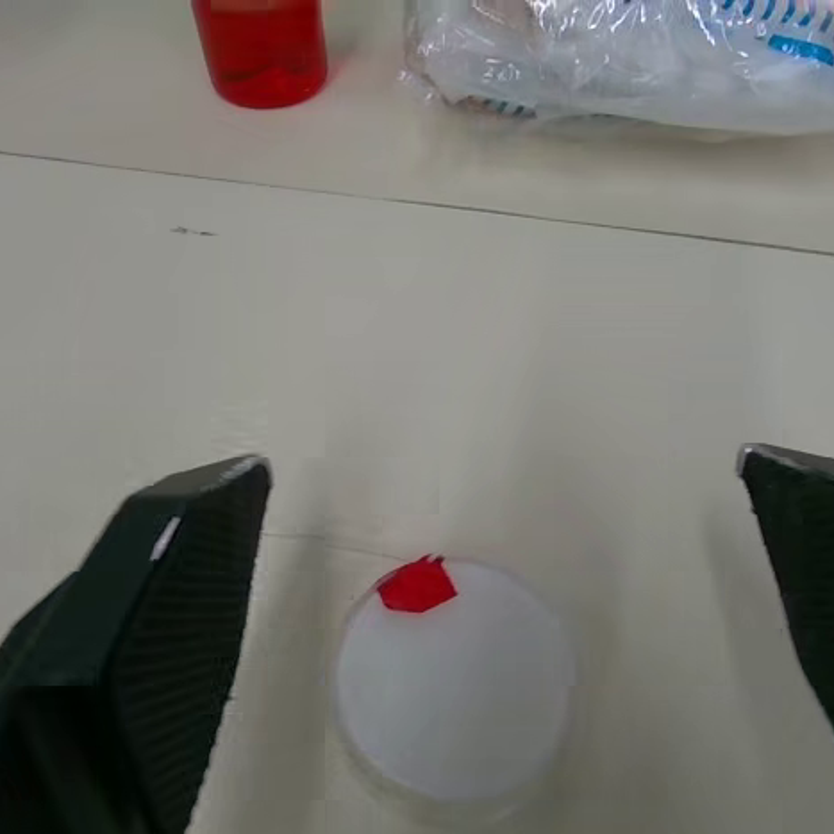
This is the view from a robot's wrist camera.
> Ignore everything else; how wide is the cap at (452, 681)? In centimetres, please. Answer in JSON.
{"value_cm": 4}
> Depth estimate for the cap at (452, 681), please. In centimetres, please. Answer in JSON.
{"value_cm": 11}
